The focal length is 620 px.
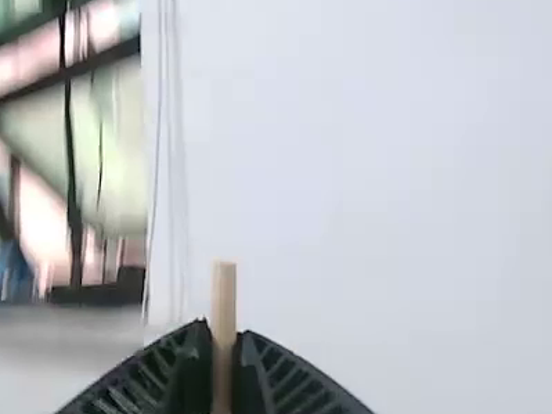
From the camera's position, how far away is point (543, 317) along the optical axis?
471mm

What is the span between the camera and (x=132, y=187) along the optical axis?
0.959 metres

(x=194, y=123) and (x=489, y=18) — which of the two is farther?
(x=194, y=123)

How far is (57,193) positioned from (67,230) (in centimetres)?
7.3

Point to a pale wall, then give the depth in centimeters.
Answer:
(435,87), 52.1 centimeters

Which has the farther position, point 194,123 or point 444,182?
point 194,123

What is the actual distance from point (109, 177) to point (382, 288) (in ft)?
1.912

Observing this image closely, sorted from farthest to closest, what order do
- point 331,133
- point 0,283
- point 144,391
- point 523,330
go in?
point 0,283 → point 331,133 → point 523,330 → point 144,391

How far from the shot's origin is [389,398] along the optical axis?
0.554 m

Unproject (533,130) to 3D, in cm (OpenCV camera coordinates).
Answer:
(19.3, -5.7, 47.1)

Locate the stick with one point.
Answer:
[223,297]

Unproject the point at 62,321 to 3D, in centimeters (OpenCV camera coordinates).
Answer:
(-29.5, 15.9, 86.0)

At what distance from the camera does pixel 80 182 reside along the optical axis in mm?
1046

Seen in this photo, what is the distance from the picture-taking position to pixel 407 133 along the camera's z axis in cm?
53.8

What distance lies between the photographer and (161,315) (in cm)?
73.2

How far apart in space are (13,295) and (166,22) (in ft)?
2.205

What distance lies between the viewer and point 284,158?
624 mm

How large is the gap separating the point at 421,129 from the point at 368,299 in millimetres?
159

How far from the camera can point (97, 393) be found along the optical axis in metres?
0.098
